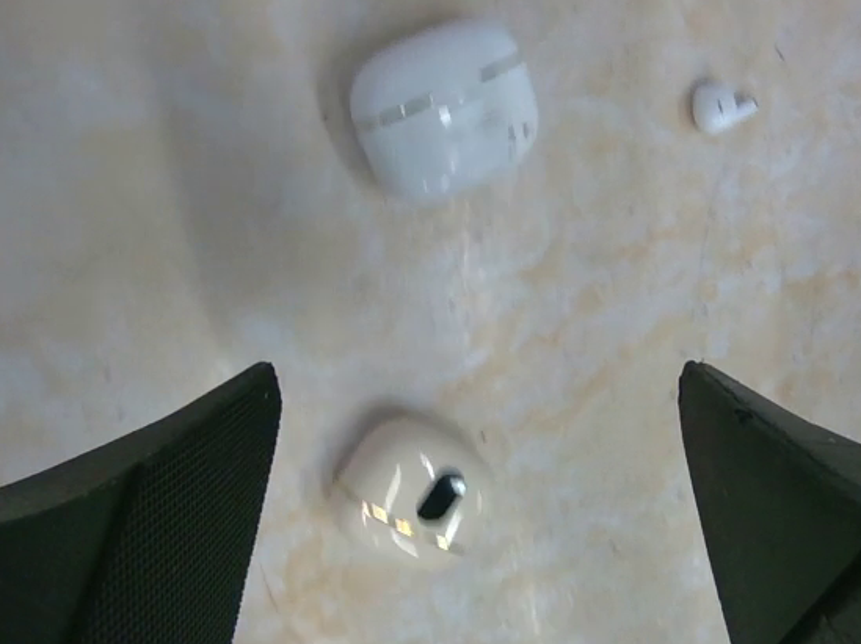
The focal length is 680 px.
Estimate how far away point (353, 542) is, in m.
0.235
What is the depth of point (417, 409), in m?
0.232
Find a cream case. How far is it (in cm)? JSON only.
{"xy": [410, 484], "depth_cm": 21.1}
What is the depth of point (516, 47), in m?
0.194
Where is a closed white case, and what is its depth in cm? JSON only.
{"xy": [444, 105], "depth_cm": 18.3}
